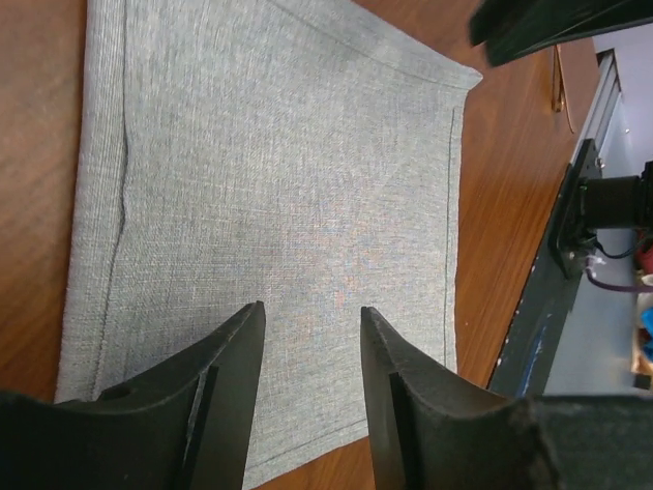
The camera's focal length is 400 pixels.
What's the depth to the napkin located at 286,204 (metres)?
0.204 m
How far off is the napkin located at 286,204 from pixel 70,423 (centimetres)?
16.7 cm
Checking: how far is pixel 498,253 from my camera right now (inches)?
14.6 in
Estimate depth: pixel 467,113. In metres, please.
0.330 m
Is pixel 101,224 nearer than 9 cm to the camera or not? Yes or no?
no
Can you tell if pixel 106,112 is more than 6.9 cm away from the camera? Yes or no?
yes
